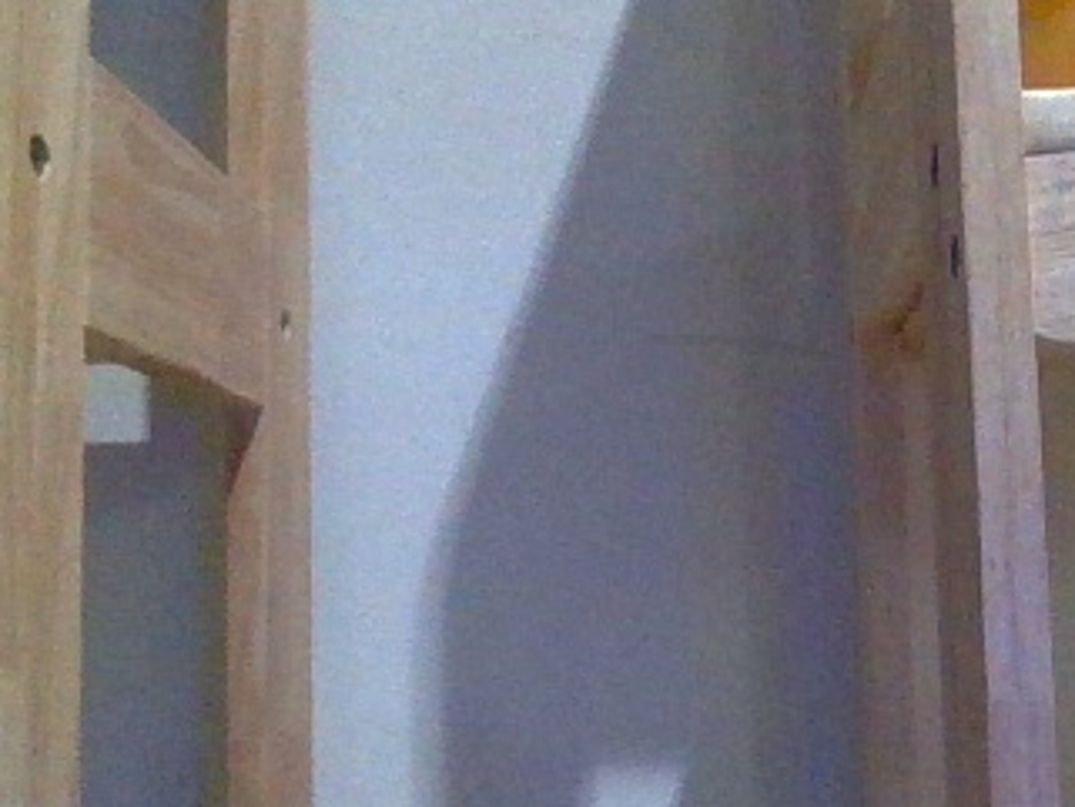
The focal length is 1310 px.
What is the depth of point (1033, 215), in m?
0.355
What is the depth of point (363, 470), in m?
0.687
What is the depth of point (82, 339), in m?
0.419
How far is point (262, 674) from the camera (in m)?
0.581
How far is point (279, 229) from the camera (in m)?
0.613
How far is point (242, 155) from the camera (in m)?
0.602
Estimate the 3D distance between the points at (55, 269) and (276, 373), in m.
0.202
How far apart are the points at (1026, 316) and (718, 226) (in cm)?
35.5
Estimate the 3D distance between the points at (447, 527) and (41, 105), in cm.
37.2
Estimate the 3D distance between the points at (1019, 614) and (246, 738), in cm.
35.4
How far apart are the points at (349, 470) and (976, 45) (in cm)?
41.6
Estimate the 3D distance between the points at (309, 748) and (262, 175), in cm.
26.8
